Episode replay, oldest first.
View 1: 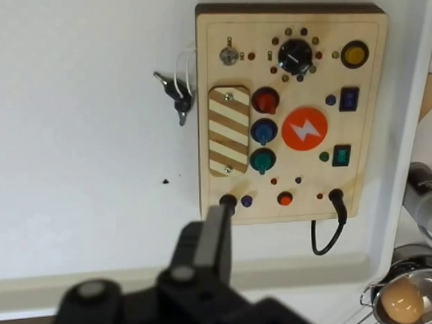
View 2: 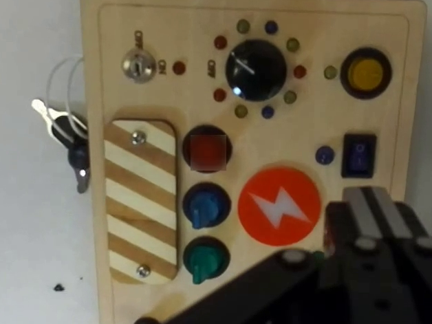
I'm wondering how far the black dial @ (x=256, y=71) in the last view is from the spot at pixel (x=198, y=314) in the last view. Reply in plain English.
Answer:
The distance is about 134 mm.
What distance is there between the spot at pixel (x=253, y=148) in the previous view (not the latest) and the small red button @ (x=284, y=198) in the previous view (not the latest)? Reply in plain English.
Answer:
Around 59 mm, point to point.
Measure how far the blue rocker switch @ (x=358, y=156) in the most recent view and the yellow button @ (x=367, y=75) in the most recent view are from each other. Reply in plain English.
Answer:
~38 mm
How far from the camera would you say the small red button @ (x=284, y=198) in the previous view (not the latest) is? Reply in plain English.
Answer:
It's about 454 mm away.
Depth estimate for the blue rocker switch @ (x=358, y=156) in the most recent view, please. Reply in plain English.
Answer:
Close to 230 mm.
